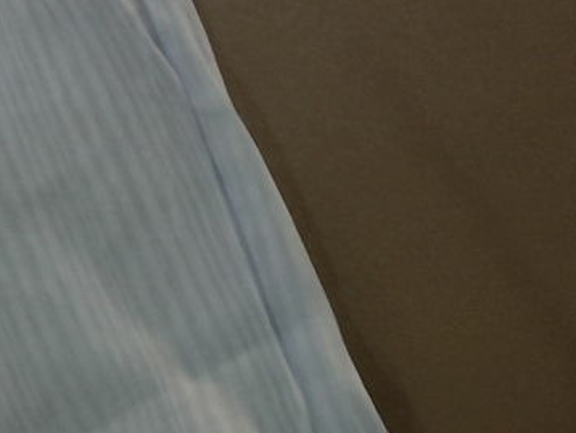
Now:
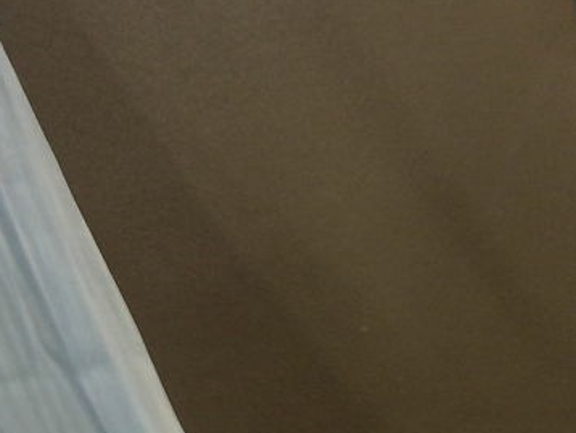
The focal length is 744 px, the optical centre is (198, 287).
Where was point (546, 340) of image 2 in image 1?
out of view
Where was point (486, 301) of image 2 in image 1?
out of view
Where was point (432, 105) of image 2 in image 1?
out of view
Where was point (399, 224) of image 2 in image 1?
out of view
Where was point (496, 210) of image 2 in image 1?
out of view
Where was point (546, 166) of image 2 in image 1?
out of view
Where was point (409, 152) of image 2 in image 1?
out of view
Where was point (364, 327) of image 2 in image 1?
out of view
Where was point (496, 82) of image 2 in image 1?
out of view
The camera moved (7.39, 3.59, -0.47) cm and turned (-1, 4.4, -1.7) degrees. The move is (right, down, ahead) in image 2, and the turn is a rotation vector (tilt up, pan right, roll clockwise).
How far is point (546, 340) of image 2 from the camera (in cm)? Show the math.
Same point in image 1: out of view, so can't triangulate
Depth by eye ≈ 19.0 cm
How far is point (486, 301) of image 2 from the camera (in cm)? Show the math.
Same point in image 1: out of view, so can't triangulate
Depth by eye ≈ 19.2 cm
